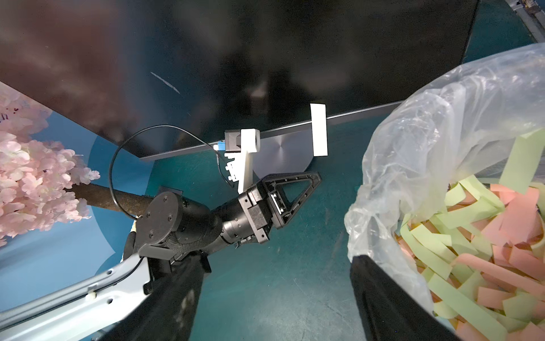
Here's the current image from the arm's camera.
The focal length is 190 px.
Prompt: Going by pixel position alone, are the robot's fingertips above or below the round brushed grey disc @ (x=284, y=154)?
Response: below

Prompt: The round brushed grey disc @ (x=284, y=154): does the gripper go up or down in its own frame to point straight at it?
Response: down

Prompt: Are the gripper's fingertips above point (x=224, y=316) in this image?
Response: yes

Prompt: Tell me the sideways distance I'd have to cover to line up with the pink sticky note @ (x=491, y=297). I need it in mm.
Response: 240 to the right

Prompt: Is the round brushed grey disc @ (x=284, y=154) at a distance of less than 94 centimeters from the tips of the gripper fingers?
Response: yes

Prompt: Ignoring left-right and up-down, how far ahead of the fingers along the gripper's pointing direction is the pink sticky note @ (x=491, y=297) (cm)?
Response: 6.5

